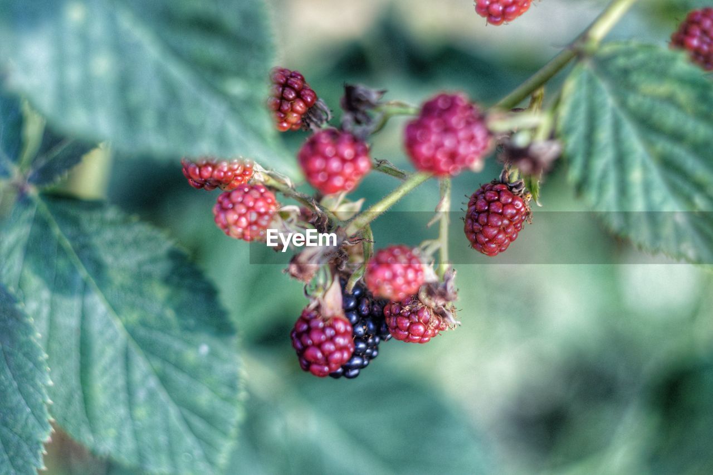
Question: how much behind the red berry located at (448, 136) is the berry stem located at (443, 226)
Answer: 2.0 centimeters.

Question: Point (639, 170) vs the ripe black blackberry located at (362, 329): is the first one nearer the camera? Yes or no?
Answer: Yes.

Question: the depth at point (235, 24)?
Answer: 12.2 centimeters.

